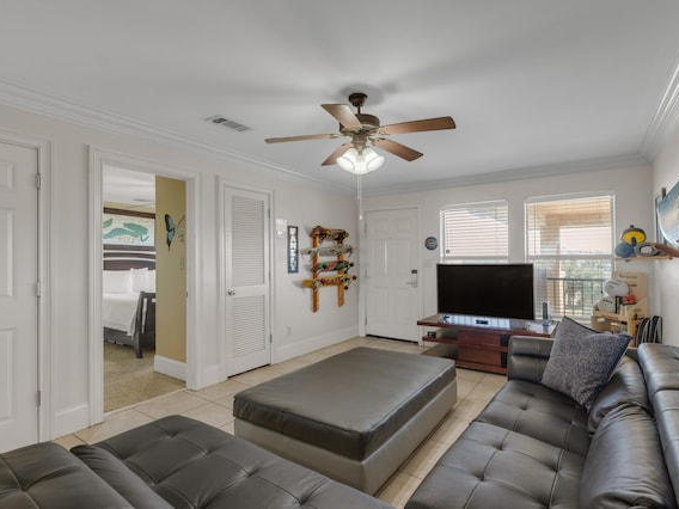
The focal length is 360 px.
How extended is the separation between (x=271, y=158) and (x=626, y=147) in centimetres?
375

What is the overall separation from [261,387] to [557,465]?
5.59 feet

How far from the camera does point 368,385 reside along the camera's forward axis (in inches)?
94.9

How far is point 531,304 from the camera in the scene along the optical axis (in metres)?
4.24

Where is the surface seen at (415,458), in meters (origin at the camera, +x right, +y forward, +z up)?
(0.50, 2.37, -1.34)

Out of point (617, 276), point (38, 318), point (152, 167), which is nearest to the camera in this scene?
point (38, 318)

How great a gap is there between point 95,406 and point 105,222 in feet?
16.7

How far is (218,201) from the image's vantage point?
12.8 ft

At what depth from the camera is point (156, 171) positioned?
11.0ft

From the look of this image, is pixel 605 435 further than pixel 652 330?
No

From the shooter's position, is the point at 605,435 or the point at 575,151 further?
the point at 575,151

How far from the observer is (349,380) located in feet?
8.20

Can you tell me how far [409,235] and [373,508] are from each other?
182 inches

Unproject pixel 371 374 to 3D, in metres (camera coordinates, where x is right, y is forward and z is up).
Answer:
(0.23, 2.60, -0.87)

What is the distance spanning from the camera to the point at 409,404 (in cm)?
224

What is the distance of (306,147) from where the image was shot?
3.70 meters

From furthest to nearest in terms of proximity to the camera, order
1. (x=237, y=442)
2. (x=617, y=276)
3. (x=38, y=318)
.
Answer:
(x=617, y=276)
(x=38, y=318)
(x=237, y=442)

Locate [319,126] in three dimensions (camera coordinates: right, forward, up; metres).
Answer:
(-0.17, 3.11, 1.11)

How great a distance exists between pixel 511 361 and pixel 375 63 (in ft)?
7.40

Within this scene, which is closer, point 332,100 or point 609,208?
point 332,100

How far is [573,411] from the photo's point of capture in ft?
6.66

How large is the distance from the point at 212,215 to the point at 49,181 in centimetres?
142

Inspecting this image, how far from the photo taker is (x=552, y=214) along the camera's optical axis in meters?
4.56
